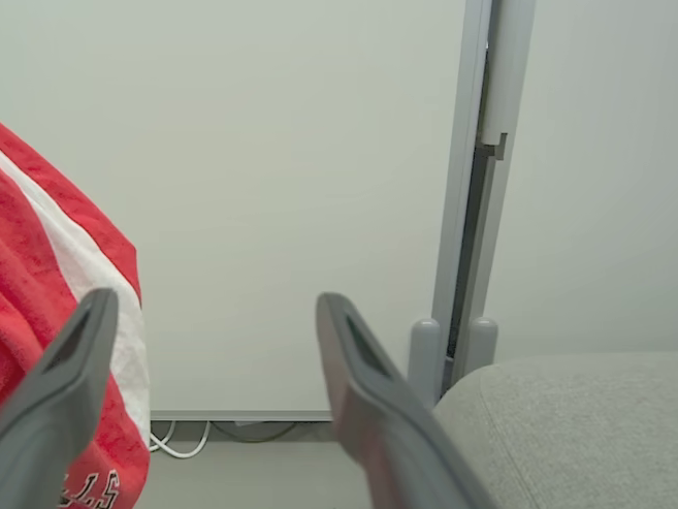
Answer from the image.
How much more remote from the camera is the surface at (429, 25) than the surface at (74, 332) in centimetres? A rough figure will do. Tell me briefly.

56 centimetres more distance.

Could you estimate how far the surface at (319, 424) is from the camera in centimetres? A rough figure will do. Tell me briefly.

It's roughly 91 centimetres from the lens.

depth from camera for the surface at (9, 349)
I need it in centimetres. A rough figure will do. Tell me briefly.

I'd say 14 centimetres.

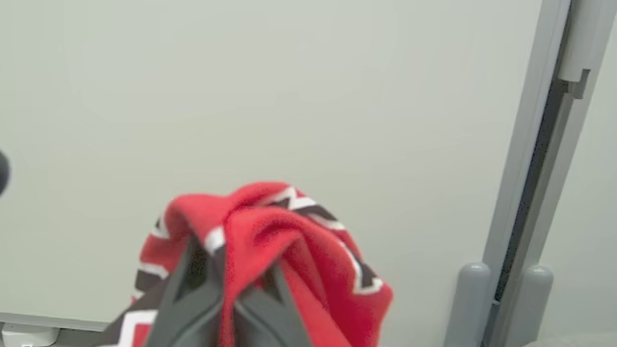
Could you estimate how far the surface at (500, 122) is from the camera in centimetres? A rough figure will do. Tell me briefly.

It's roughly 62 centimetres from the lens.

depth from camera for the surface at (115, 89)
I need it in centimetres. A rough figure will do. Tell me briefly.

I'd say 60 centimetres.

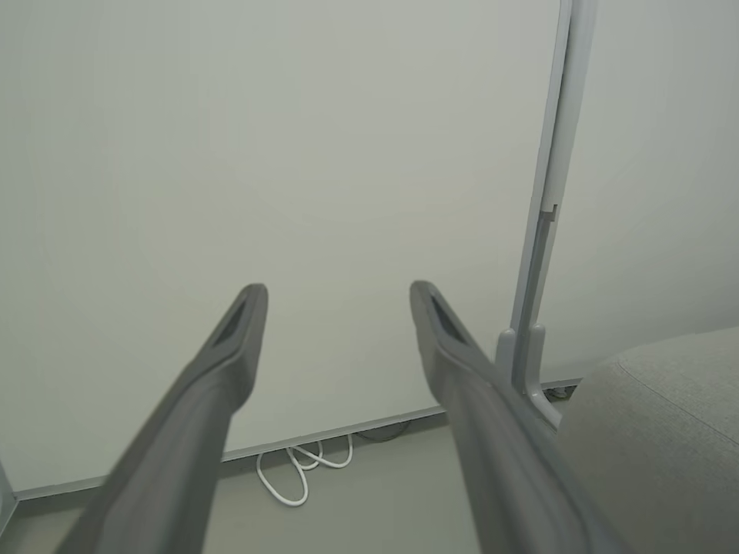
Could you estimate how far the surface at (183, 353) is from the camera in centimetres? A rough figure will do. Tell me briefly.

It's roughly 60 centimetres from the lens.

depth from camera for the surface at (303, 158)
I need it in centimetres. A rough figure will do. Tell me briefly.

I'd say 56 centimetres.

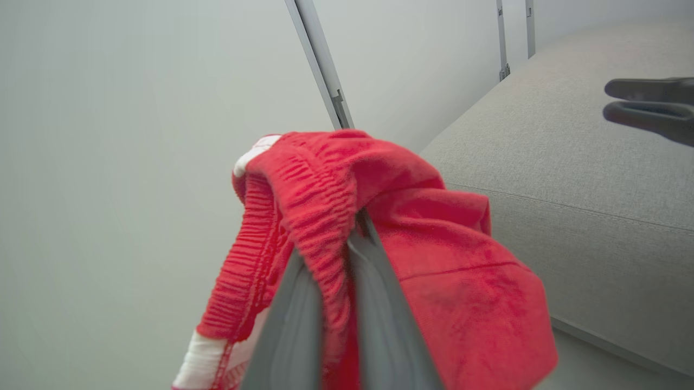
Could you estimate how far the surface at (571, 157) is from the camera in centimetres? A rough figure will do. Tell me briefly.

It's roughly 39 centimetres from the lens.

depth from camera for the surface at (276, 34)
I need it in centimetres. A rough figure will do. Tell me briefly.

I'd say 61 centimetres.

